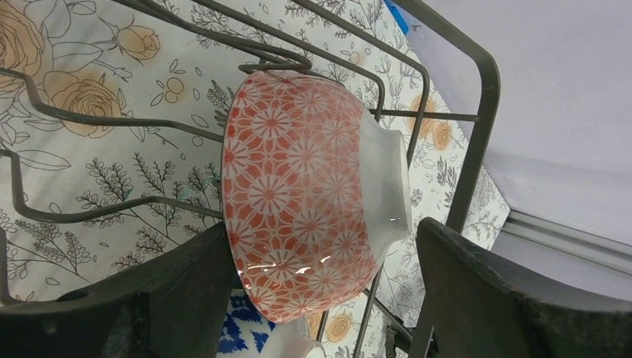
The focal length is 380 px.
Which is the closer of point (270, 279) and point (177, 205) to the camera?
point (270, 279)

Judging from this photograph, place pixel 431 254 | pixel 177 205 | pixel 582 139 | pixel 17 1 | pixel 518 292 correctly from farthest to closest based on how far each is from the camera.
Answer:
1. pixel 582 139
2. pixel 177 205
3. pixel 17 1
4. pixel 431 254
5. pixel 518 292

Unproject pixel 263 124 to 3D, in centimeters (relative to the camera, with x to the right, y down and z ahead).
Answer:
(-1.7, -1.8, 12.3)

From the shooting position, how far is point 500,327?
0.072 m

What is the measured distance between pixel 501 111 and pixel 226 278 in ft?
0.984

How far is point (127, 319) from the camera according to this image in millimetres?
67

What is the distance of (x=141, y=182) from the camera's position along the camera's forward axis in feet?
0.665

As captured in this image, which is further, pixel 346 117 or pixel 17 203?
pixel 17 203

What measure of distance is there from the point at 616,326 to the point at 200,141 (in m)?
0.204

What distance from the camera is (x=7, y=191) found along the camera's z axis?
0.554 ft

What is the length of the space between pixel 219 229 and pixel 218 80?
11.7 centimetres

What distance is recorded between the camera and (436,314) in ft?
0.383

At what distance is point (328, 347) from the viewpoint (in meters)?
0.329

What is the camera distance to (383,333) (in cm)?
37.7

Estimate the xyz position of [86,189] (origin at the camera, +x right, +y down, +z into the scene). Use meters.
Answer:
(-0.112, 0.005, 0.187)

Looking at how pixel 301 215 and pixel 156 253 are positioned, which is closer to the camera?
pixel 301 215

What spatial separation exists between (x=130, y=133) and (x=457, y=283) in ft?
0.558

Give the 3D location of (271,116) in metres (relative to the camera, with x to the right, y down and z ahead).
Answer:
(-0.014, -0.021, 0.125)

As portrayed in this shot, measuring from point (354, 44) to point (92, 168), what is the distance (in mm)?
184

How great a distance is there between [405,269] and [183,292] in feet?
1.033

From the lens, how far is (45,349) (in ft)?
0.170

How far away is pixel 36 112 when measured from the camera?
0.551 ft

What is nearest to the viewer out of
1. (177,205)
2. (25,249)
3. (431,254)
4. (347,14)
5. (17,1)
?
(431,254)
